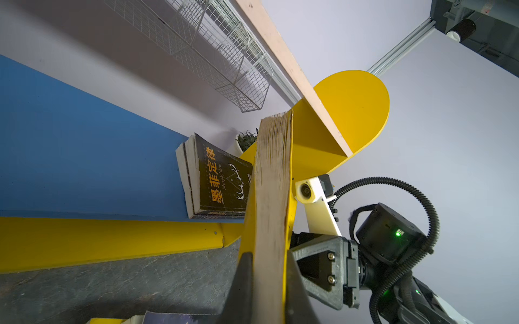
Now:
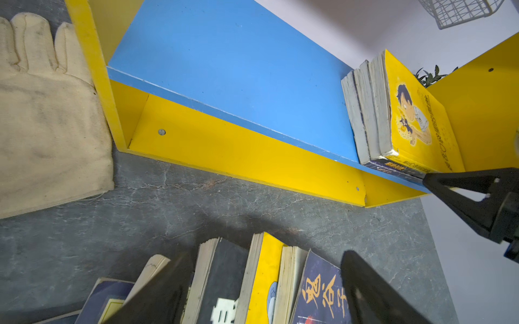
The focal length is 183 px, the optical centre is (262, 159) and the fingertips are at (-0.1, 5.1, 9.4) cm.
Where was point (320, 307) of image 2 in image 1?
out of view
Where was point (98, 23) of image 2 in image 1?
out of view
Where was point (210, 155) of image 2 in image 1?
[3, 256]
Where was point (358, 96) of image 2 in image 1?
[187, 163]
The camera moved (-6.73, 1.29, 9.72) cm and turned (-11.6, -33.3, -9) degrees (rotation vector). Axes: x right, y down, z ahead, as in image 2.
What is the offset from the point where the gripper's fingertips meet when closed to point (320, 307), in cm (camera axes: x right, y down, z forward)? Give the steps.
Match in image 1: out of view, so can't triangulate
Depth ≈ 23.9 cm
Right of the camera ≈ 7.6 cm
Down from the camera ≈ 18.2 cm
Offset = (right, down, depth) - fingertips = (7.6, 18.2, 23.9) - (-0.1, 5.1, 9.4) = (7.7, 13.1, 14.5) cm
Would closing now pinch that exact spot? no
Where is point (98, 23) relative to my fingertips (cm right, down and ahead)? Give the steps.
Match in image 1: out of view, so can't triangulate
Depth ≈ 11.1 cm
Right of the camera ≈ -10.0 cm
Down from the camera ≈ -7.8 cm
Offset = (right, down, depth) - fingertips = (-10.0, -7.8, 11.1) - (-0.1, 5.1, 9.4) = (-9.9, -12.9, 1.7) cm
Would closing now pinch that exact spot? no
